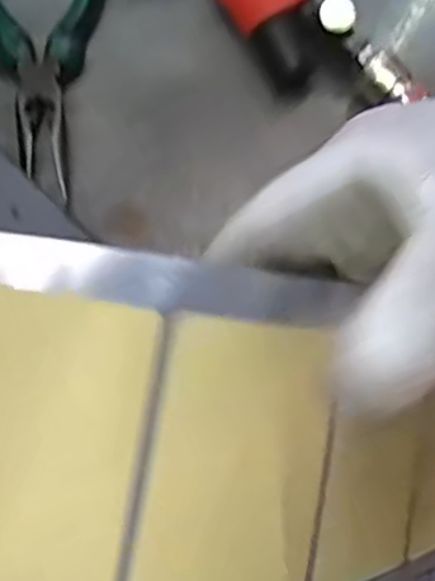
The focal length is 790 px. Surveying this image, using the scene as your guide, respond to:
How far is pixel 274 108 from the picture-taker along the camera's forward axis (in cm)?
37.7

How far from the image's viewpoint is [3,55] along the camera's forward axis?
368 mm

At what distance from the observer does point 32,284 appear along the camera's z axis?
0.167m

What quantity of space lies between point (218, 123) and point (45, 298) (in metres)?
0.227

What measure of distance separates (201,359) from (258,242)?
0.031m

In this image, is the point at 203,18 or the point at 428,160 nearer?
the point at 428,160

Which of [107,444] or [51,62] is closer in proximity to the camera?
[107,444]

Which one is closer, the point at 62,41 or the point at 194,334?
the point at 194,334

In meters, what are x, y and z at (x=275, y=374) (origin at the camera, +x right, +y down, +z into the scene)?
(0.014, 0.020, 0.188)

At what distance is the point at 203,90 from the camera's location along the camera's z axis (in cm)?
38.1

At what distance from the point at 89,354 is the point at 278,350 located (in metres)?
0.044

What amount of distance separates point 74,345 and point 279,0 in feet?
0.841

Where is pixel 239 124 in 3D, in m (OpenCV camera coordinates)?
(0.010, -0.079, 0.376)

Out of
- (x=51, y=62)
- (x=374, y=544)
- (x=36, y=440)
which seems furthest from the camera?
(x=51, y=62)

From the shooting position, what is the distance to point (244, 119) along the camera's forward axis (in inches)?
14.83

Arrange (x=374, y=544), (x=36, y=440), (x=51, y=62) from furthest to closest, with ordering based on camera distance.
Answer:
(x=51, y=62) > (x=374, y=544) > (x=36, y=440)

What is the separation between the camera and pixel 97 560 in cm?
17.8

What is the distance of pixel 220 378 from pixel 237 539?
0.040 meters

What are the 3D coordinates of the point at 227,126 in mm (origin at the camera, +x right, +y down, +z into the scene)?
(5, -79, 376)

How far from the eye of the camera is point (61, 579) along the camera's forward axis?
17.7 cm

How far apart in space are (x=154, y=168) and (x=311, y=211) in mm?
192

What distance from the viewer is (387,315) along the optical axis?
16.7 centimetres

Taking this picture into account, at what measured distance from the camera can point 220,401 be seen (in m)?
0.184
